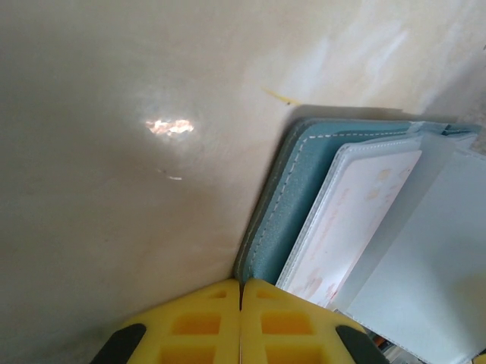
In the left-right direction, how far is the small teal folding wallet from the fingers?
Right by 1.6 centimeters.
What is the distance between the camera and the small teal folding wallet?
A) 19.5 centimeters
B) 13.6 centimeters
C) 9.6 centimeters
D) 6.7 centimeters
D) 6.7 centimeters
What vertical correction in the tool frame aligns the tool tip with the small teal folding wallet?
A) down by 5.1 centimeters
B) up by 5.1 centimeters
B) up by 5.1 centimeters
